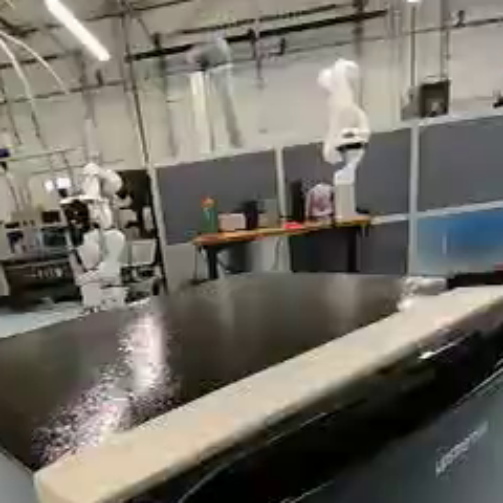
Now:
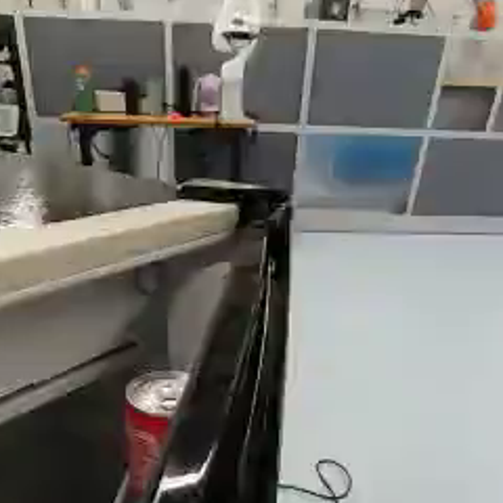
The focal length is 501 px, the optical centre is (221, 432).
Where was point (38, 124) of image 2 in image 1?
[168, 251]
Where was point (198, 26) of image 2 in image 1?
[305, 146]
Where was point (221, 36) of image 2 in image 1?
[333, 150]
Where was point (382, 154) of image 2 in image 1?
[500, 225]
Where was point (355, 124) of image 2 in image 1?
[467, 203]
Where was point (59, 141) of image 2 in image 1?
[188, 262]
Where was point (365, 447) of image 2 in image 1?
out of view
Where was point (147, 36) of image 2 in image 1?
[262, 163]
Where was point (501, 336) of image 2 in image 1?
out of view
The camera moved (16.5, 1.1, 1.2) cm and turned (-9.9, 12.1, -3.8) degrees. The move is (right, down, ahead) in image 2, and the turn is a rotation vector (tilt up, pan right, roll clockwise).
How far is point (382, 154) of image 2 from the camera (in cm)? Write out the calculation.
Same point in image 1: (500, 225)
Lens distortion: small
Without the rotation = (500, 225) rotated by (9.9, -12.1, 3.8) degrees = (406, 157)
Parallax in x = 406 − 382 = 24 px
Pixels from centre = 406 − 221 = 185 px
Depth = (focal length × move right − pixels from centre × move ahead) ÷ parallax = (501 × 16.5 − 185 × 1.2) ÷ 24 = (8266.5 − 222) ÷ 24 = 8044.5 ÷ 24 = 335.2 cm
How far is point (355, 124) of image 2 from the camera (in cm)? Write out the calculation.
Same point in image 1: (467, 203)
Lens distortion: small
Without the rotation = (467, 203) rotated by (9.9, -12.1, 3.8) degrees = (380, 128)
Parallax in x = 380 − 355 = 25 px
Pixels from centre = 380 − 221 = 159 px
Depth = (focal length × move right − pixels from centre × move ahead) ÷ parallax = (501 × 16.5 − 159 × 1.2) ÷ 25 = (8266.5 − 190.8) ÷ 25 = 8075.7 ÷ 25 = 323.0 cm
